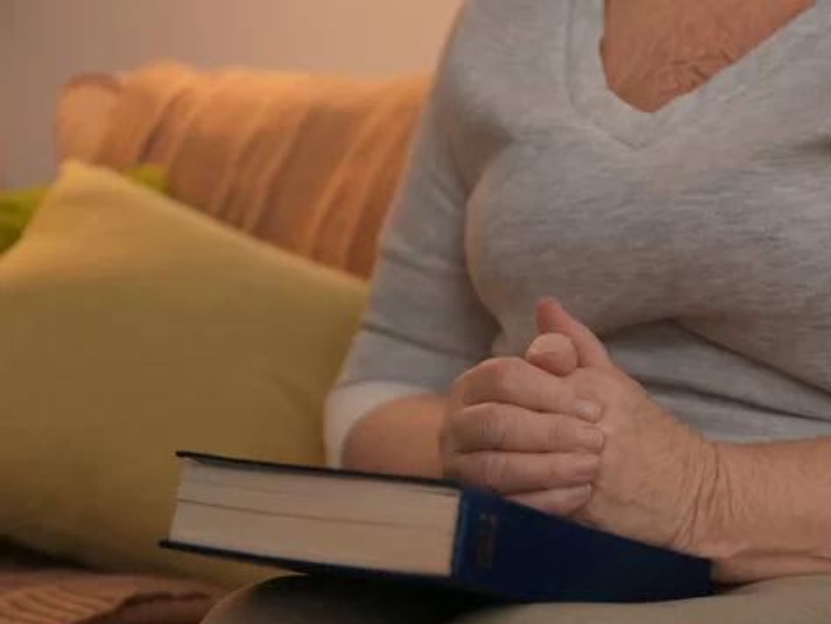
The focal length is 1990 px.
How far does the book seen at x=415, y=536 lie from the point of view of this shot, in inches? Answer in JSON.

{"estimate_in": 32.5}

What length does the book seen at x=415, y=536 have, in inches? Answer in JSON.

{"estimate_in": 9.1}

